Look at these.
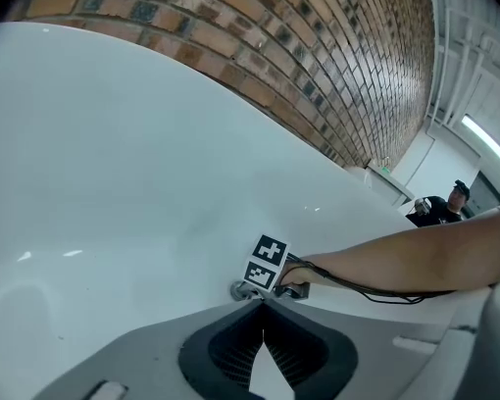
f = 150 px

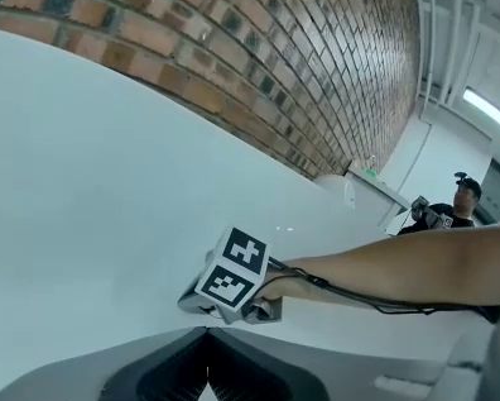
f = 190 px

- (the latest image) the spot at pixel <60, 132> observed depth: 18.7 centimetres
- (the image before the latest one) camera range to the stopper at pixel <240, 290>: 34.3 centimetres
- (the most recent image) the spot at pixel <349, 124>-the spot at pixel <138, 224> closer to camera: the spot at pixel <138, 224>
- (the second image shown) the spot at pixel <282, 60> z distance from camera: 49.2 centimetres
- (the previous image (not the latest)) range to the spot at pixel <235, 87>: 34.0 centimetres
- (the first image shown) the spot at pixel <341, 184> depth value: 41.3 centimetres
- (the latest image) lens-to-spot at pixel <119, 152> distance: 27.2 centimetres
